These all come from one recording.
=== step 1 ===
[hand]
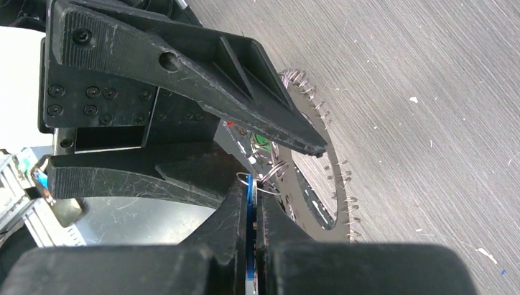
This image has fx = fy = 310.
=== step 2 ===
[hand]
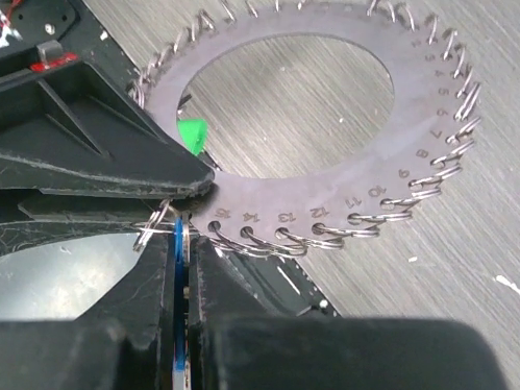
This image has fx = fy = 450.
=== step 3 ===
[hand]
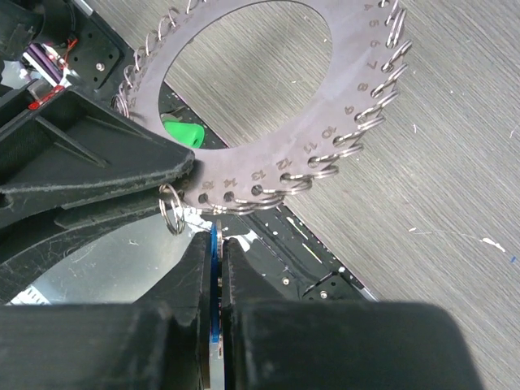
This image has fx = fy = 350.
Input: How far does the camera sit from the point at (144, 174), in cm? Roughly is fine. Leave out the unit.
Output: 14
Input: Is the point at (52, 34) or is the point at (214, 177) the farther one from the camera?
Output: point at (52, 34)
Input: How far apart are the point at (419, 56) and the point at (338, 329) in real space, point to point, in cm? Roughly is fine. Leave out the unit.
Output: 44
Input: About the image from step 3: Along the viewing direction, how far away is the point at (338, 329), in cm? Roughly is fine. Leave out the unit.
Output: 3
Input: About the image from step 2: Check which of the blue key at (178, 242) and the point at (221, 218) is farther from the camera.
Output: point at (221, 218)
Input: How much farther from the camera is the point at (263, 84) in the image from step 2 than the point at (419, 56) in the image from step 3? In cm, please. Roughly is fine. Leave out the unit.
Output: 7
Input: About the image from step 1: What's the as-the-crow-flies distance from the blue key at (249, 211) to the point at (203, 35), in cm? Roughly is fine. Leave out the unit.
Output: 9
